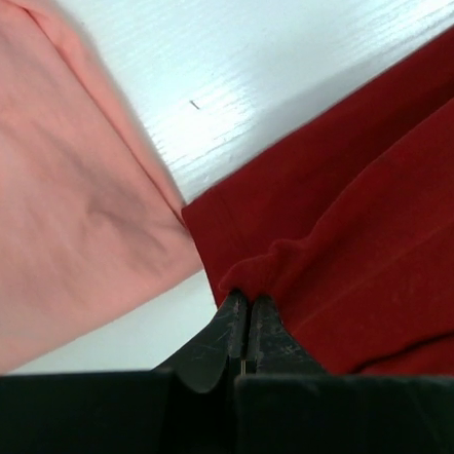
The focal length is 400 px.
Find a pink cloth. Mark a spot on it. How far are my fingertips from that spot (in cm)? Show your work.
Where the fingertips would meet: at (254, 296), depth ≈ 14.9 cm
Pink cloth: at (63, 233), depth ≈ 21.7 cm
Forward = object depth − fingertip depth = 21.7 − 14.9 = 6.8 cm
Right of the fingertips ≈ -10.6 cm
Down from the fingertips ≈ -2.6 cm
Total distance = √(forward² + right² + down²) = √(6.8² + (-10.6)² + (-2.6)²) = 12.9 cm
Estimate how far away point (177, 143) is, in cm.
23.6
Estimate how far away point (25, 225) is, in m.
0.213
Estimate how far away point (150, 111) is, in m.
0.230
